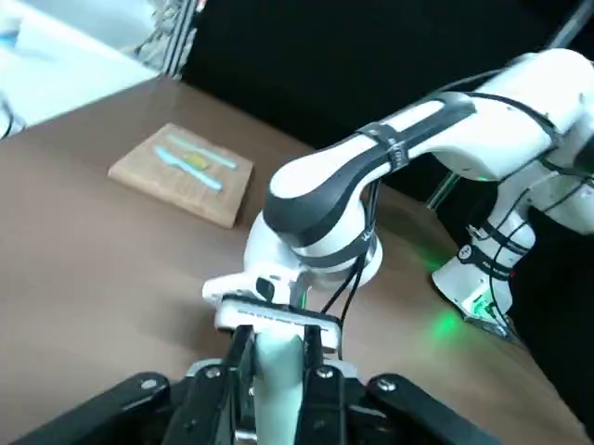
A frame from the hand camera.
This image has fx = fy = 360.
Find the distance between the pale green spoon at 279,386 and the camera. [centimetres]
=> It's about 14.2 cm away.
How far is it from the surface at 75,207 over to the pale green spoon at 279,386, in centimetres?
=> ~50.5 cm
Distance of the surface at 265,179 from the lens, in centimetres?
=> Roughly 89.0 cm from the viewpoint.
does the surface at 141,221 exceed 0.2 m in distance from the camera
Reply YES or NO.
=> YES
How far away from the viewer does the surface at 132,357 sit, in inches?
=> Depth: 15.4 in.
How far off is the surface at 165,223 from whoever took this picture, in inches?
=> Close to 23.1 in.
